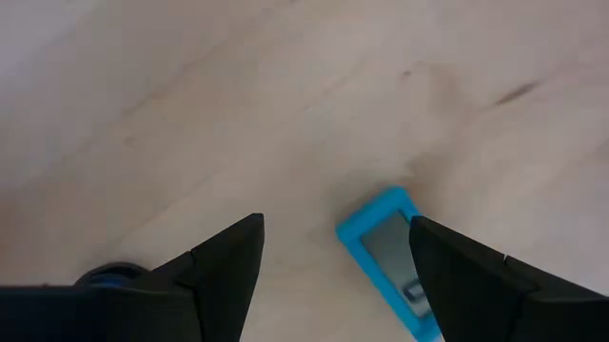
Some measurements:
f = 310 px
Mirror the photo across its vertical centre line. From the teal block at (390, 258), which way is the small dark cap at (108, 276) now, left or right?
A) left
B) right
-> B
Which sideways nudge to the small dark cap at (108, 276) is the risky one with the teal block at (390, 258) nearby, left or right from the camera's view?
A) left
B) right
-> B
